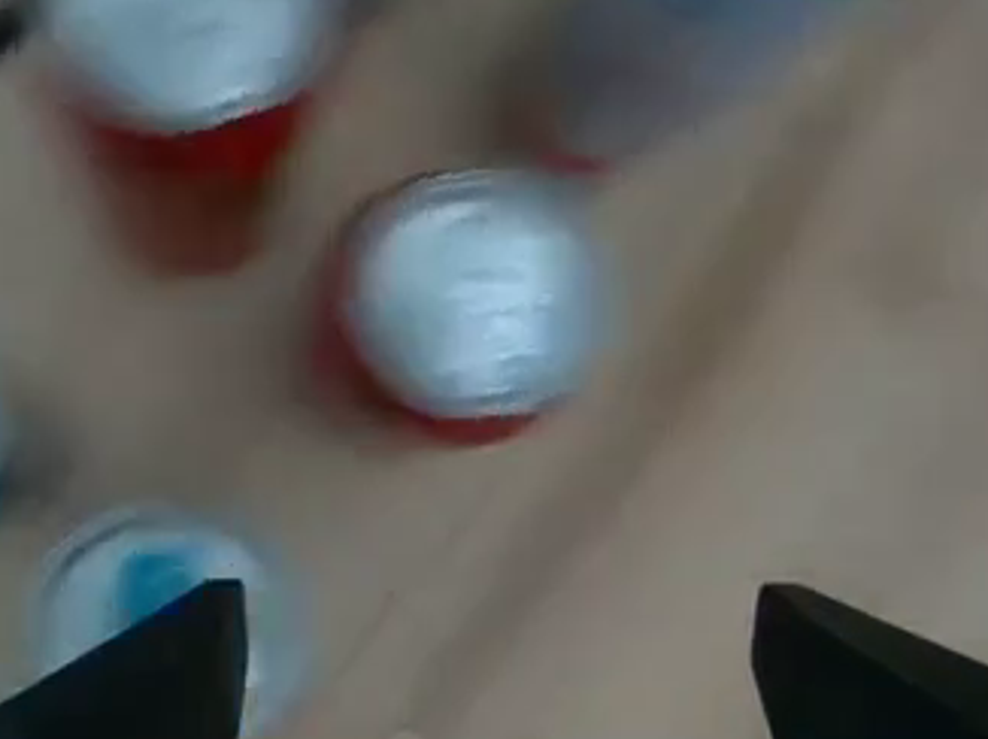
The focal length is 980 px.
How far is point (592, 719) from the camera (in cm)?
39.3
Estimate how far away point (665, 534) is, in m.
0.403
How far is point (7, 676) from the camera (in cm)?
29.9
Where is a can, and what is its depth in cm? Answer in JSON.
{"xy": [189, 1], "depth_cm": 19.8}
